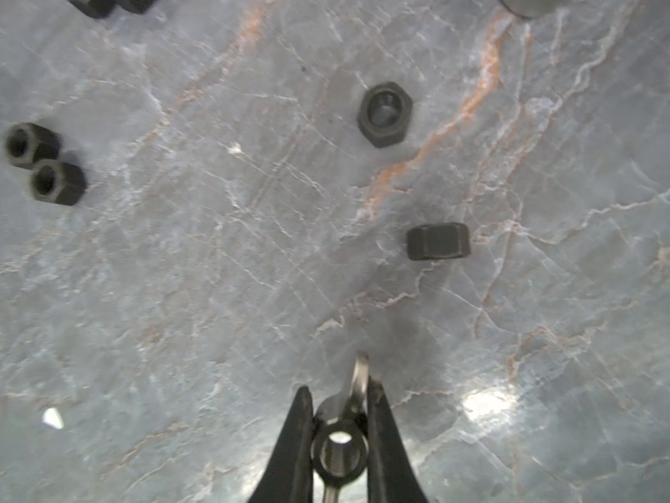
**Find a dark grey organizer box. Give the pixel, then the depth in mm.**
The camera can't see the dark grey organizer box from here.

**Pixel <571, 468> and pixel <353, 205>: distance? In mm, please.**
127 mm.

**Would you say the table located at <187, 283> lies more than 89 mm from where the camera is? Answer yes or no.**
Yes.

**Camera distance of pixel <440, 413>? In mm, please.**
118 mm.

